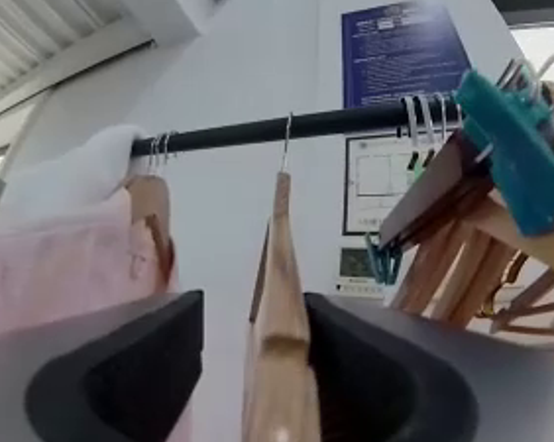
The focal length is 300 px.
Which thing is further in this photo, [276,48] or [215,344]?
[276,48]

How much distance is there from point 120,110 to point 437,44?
113.2 cm

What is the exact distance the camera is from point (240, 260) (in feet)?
1.956

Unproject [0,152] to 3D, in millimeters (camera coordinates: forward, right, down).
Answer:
(2295, -2880, -565)

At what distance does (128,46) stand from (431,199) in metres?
1.562

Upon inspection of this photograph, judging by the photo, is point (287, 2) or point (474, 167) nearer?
point (474, 167)

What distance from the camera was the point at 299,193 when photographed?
1.940ft

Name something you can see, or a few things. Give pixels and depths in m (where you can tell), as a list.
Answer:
- hanger (277, 397)
- rail (224, 132): 0.316 m

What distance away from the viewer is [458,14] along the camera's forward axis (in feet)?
1.976

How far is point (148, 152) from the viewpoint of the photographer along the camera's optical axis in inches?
13.89

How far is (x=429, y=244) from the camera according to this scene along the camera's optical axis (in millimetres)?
254

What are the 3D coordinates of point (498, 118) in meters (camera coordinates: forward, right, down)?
(0.093, 0.083, -0.033)

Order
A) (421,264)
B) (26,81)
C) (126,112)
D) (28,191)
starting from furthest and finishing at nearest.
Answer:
(26,81)
(126,112)
(28,191)
(421,264)

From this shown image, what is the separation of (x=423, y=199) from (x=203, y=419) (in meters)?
0.558

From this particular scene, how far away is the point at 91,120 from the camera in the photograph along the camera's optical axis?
1119 mm

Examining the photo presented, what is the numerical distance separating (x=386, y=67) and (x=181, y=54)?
2.769ft

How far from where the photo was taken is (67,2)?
1107mm

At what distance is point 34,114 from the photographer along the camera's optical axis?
1.487 metres
